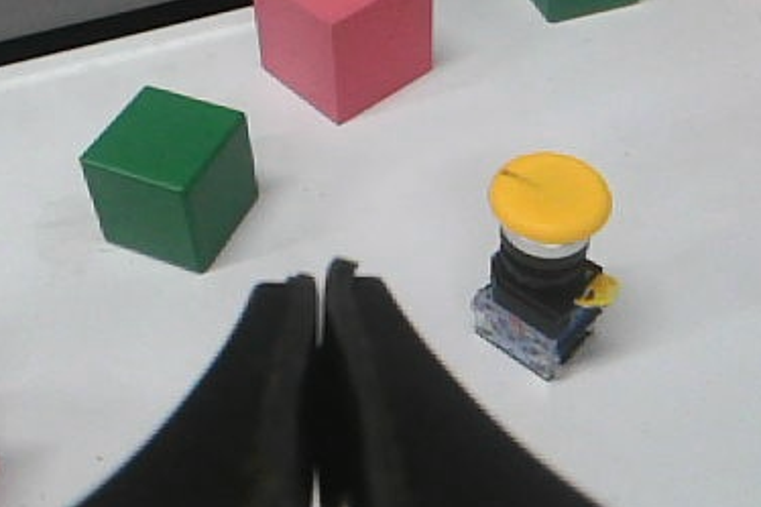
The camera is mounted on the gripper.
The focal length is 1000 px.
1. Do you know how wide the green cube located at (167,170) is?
It measures about 72 mm.
